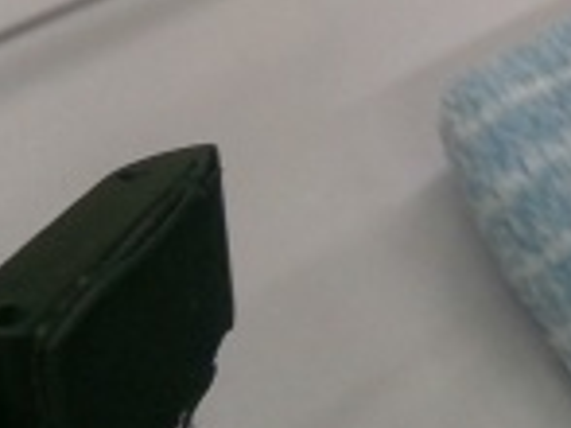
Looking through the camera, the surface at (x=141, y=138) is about 7.5 inches away.
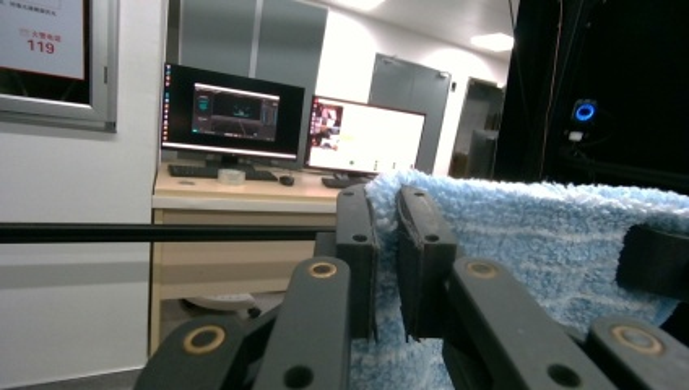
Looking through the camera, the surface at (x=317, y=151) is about 67.7 inches away.
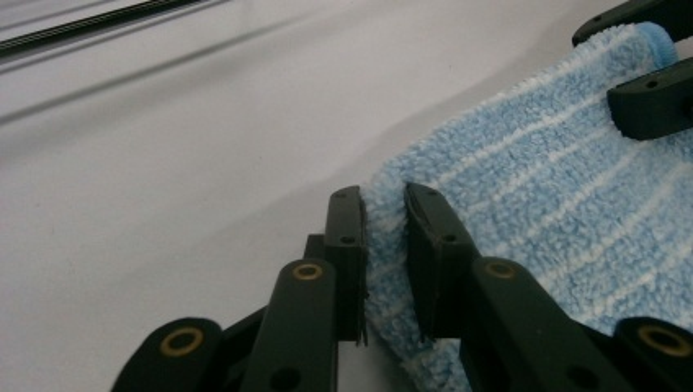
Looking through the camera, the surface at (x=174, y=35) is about 5.3 inches away.
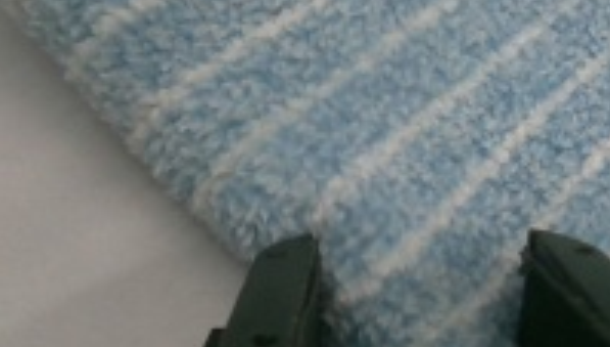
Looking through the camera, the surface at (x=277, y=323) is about 2.9 inches away.
